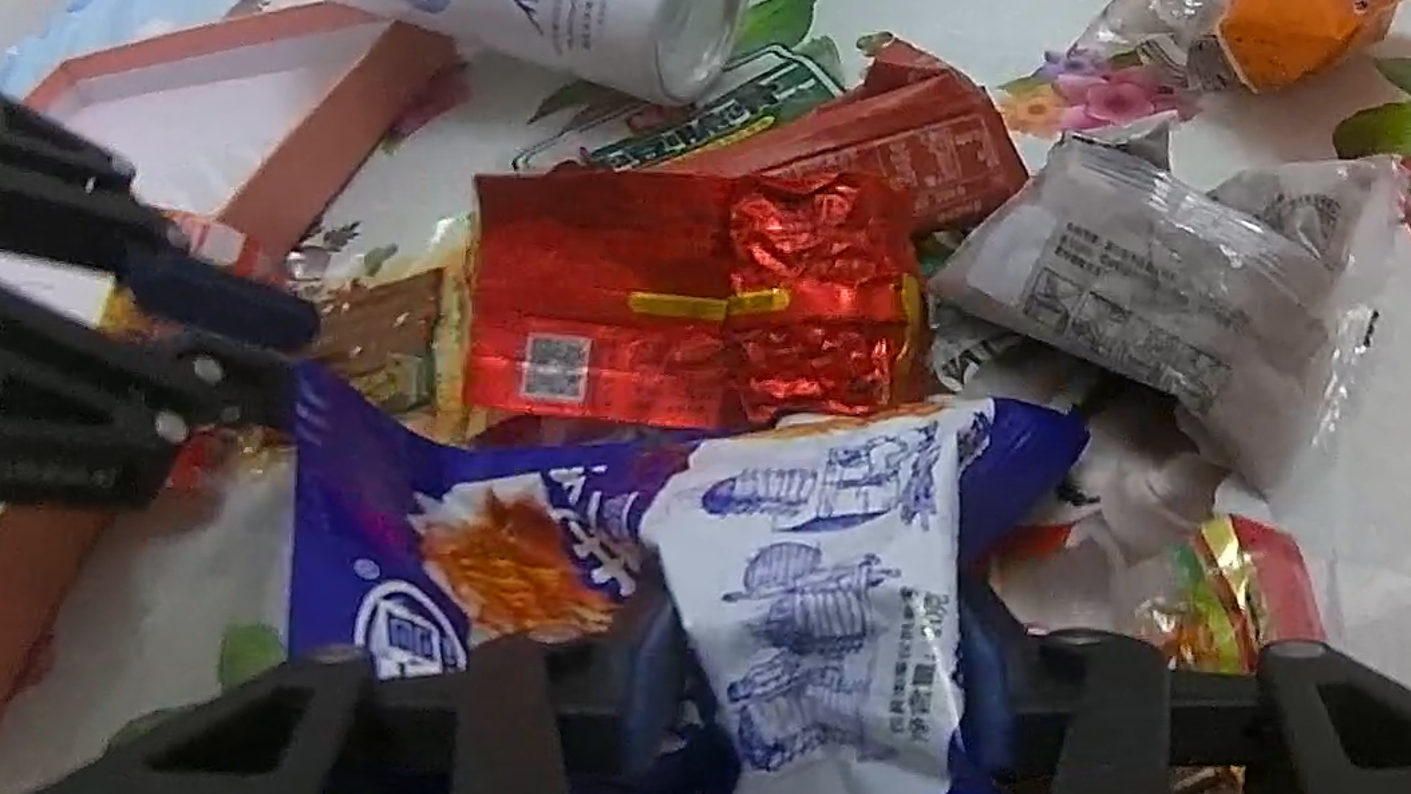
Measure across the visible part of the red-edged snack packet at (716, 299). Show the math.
True size ≈ 9.7 cm
Edges: (473, 295), (920, 304)
Size in pixels = √((920 - 473)² + (304 - 295)²) = 447 px
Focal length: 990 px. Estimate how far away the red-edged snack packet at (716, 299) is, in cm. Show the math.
Distance from the camera = focal length × true size / size in pixels = 990 × 9.7 / 447 = 21.5 cm
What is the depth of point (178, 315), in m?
0.20
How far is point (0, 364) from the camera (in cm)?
13.6
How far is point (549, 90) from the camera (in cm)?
33.9
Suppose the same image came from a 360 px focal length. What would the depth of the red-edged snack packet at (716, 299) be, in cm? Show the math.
Distance from the camera = focal length × true size / size in pixels = 360 × 9.7 / 447 = 7.8 cm
